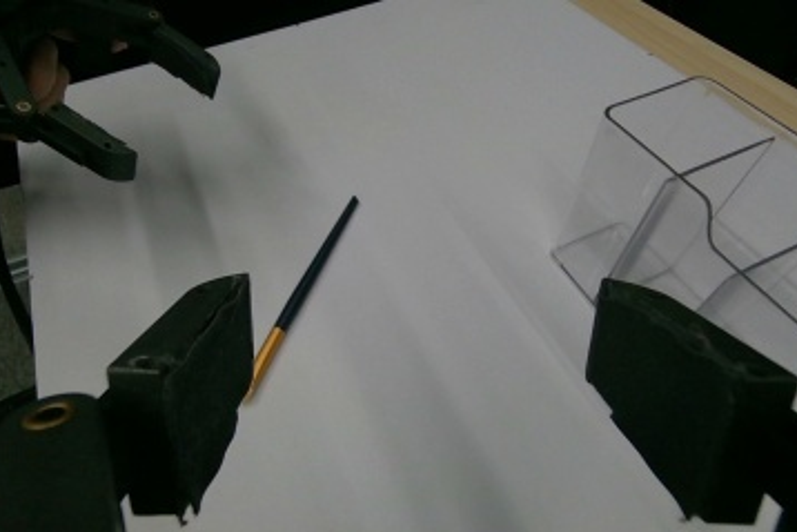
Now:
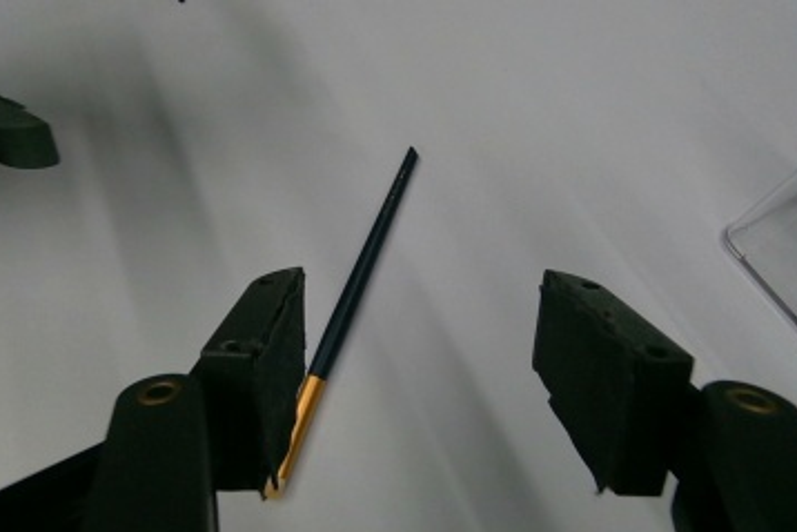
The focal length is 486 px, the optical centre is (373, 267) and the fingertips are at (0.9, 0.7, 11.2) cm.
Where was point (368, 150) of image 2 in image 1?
[325, 196]
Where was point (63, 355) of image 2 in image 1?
[106, 321]
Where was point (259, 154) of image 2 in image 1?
[252, 199]
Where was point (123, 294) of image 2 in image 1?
[151, 284]
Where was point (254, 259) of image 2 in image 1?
[243, 262]
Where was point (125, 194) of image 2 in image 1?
[158, 223]
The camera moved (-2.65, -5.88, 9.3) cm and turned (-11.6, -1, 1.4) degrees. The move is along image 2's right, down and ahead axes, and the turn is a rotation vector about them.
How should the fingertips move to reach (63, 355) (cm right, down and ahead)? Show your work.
Same point in image 1: (106, 321)
Lens distortion: small
With the camera's turn undone = (106, 321) rotated by (11.6, 1, -1.4) degrees = (118, 229)
Shift in y = 229 - 355 = -126 px
Pixels from centre = 229 - 267 = -38 px
Depth = (focal length · move down - pixels from centre · move ahead) / shift = (486 · (-5.88) - (-38) · 9.3) / (-126) = (-2857.68 - (-353.4)) / (-126) = -2504.28 / (-126) = 19.9 cm
Right of the camera = (x - centre x) · depth / focal length = (63 - 373) · 19.9 / 486 = -12.7 cm
Down from the camera = (y - centre y) · depth / focal length = (355 - 267) · 19.9 / 486 = 3.6 cm
From the fingertips = (right, down, depth) - fingertips = (-12.7, 3.6, 19.9) - (0.9, 0.7, 11.2) = (-13.6, 2.9, 8.7) cm
Between the fingers? no
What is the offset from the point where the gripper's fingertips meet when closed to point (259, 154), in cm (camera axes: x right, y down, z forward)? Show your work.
Same point in image 1: (252, 199)
Lens distortion: small
With the camera's turn undone = (252, 199) rotated by (11.6, 1, -1.4) degrees = (252, 98)
Shift in y = 98 - 154 = -56 px
Pixels from centre = 98 - 267 = -169 px
Depth = (focal length · move down - pixels from centre · move ahead) / shift = (486 · (-5.88) - (-169) · 9.3) / (-56) = (-2857.68 - (-1571.7)) / (-56) = -1285.98 / (-56) = 23.0 cm
Right of the camera = (x - centre x) · depth / focal length = (259 - 373) · 23.0 / 486 = -5.4 cm
Down from the camera = (y - centre y) · depth / focal length = (154 - 267) · 23.0 / 486 = -5.3 cm
From the fingertips = (right, down, depth) - fingertips = (-5.4, -5.3, 23.0) - (0.9, 0.7, 11.2) = (-6.3, -6.0, 11.8) cm
Between the fingers? no
